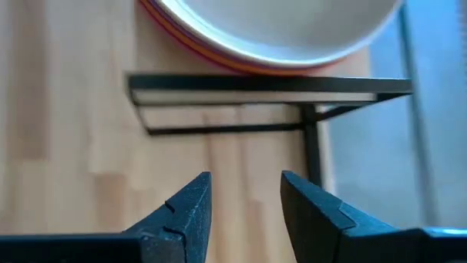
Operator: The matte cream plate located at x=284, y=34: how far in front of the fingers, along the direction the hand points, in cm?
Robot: 8.7cm
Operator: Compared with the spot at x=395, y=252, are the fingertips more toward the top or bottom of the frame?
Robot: top
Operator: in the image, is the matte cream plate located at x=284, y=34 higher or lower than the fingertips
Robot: higher
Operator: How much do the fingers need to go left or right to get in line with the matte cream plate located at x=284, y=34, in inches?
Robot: 1.2in right
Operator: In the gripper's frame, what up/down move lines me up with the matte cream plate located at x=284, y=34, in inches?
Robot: 2.5in up
